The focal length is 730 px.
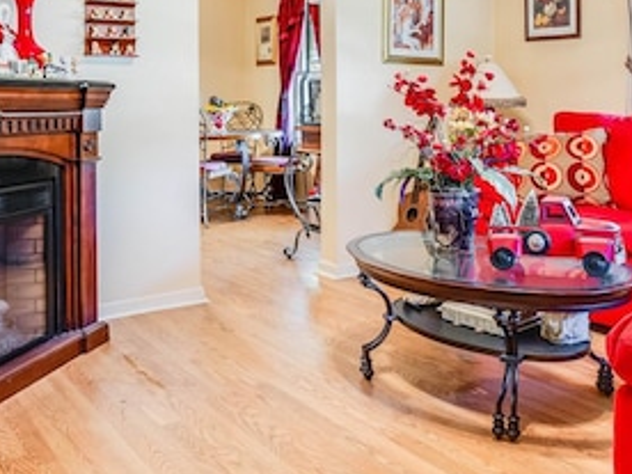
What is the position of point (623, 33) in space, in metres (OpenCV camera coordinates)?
(1.85, -1.22, 4.08)

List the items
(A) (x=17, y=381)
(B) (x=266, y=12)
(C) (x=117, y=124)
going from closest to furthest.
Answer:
(A) (x=17, y=381) → (C) (x=117, y=124) → (B) (x=266, y=12)

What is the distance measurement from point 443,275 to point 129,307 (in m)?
2.04

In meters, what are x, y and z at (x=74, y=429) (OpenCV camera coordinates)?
(-0.77, 0.61, 2.63)

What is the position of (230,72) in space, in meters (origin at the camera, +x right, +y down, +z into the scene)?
(-0.94, -1.87, 8.26)

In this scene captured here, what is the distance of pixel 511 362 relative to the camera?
7.91 ft

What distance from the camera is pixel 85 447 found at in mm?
2492

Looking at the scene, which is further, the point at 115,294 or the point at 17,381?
the point at 115,294

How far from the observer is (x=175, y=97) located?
12.8 feet

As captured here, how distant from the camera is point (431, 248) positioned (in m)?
2.72

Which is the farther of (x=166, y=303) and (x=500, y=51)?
(x=500, y=51)

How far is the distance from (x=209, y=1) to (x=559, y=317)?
21.1ft

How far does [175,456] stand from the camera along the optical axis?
2.39 meters

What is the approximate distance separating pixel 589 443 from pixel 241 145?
5041 mm

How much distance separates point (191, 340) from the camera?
3.50 metres

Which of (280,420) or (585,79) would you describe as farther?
(585,79)

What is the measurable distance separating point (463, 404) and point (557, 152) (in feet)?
5.53

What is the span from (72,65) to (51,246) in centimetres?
80

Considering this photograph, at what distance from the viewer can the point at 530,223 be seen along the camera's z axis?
104 inches

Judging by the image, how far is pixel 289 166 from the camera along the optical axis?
6.40 metres

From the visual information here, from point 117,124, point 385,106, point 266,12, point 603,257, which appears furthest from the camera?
point 266,12

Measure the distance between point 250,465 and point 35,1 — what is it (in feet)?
7.87

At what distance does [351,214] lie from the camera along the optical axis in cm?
458
